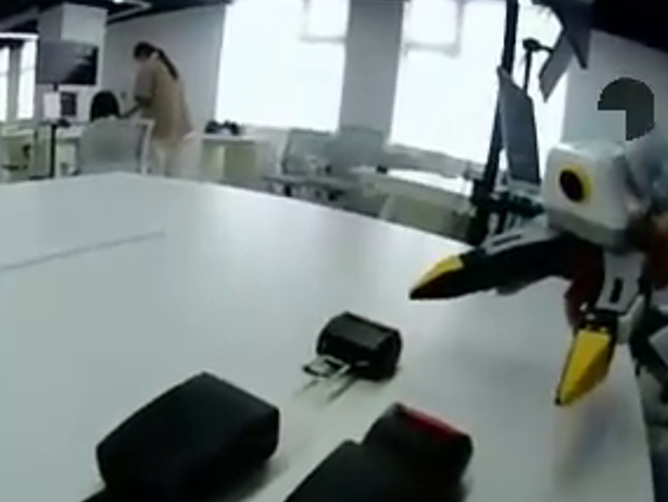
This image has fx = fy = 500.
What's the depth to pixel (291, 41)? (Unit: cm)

453 cm

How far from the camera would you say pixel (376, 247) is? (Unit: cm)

71 cm

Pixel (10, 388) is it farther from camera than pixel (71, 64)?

no

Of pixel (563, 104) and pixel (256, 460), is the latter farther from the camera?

no

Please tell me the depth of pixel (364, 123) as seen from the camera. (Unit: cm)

431 cm

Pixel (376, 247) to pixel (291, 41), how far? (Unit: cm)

433 cm

